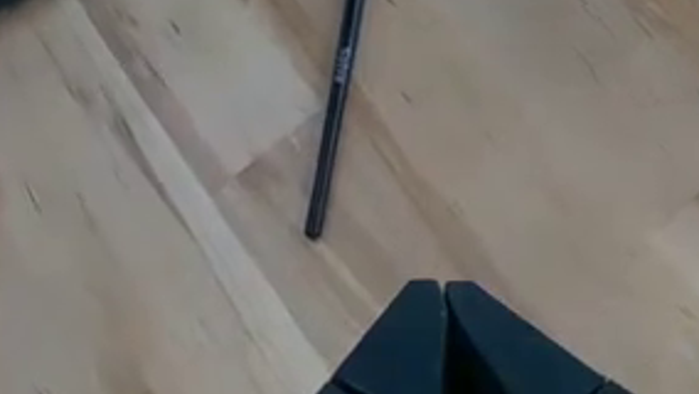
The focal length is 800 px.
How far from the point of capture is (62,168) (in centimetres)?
25.4

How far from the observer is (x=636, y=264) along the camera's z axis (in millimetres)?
208

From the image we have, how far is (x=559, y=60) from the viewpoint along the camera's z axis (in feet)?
0.753

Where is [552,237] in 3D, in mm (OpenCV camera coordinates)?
(55, 11, 215)

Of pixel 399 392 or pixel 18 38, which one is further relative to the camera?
pixel 18 38

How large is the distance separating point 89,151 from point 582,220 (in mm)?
152

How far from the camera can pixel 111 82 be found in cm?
26.0

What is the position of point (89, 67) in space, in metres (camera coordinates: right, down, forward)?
(-0.085, -0.043, 0.264)

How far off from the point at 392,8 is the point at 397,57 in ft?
0.057

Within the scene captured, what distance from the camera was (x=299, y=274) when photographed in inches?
8.93

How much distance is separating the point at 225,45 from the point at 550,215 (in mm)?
116

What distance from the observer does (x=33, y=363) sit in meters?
0.235

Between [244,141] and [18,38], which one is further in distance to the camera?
[18,38]

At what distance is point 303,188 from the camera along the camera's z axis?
0.234m

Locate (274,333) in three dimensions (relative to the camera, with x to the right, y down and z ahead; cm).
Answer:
(-2.1, 3.8, 22.3)

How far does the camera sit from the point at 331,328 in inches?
8.67

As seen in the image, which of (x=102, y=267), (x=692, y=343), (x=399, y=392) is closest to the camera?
(x=399, y=392)

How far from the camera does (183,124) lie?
0.819 ft

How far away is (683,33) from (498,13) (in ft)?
0.175

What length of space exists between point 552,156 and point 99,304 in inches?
5.43

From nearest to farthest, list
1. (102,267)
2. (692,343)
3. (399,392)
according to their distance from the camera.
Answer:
(399,392) < (692,343) < (102,267)

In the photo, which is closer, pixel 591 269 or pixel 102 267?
pixel 591 269

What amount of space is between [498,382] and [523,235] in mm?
145
